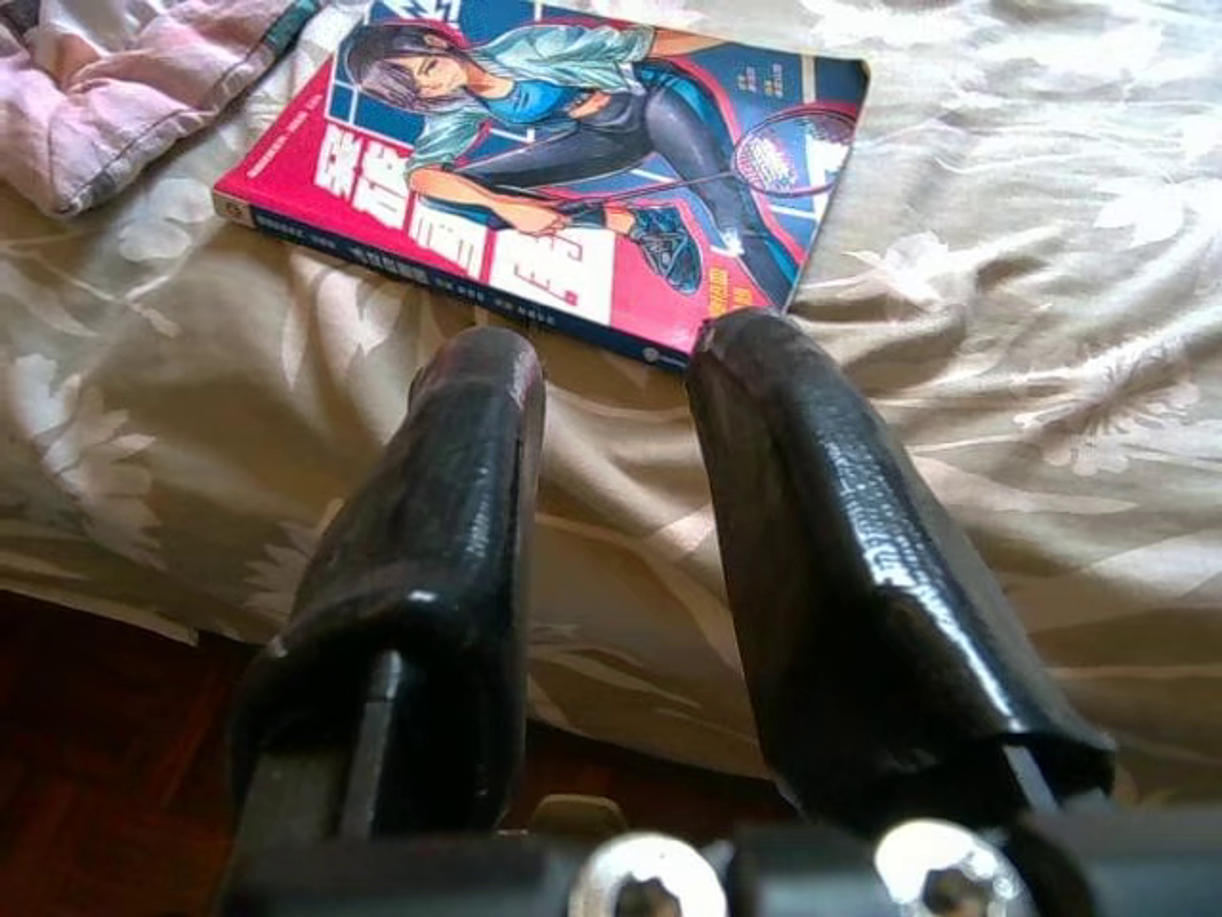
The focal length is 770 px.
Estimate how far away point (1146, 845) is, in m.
0.05
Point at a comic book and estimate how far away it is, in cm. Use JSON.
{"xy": [613, 182], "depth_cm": 28.1}
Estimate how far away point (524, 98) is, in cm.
30.2
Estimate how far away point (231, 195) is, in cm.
27.6
